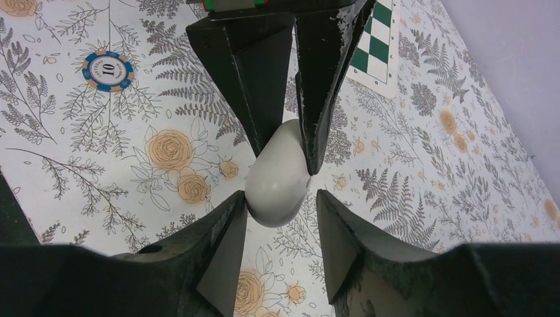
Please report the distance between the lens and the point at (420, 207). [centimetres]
That's 38.5 centimetres.
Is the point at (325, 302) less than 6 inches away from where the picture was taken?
nope
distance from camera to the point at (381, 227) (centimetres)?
34.8 centimetres or so.
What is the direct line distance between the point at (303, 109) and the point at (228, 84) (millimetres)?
About 40 millimetres.
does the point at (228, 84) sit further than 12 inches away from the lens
nope
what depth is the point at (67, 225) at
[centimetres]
I'd say 21.6 centimetres.
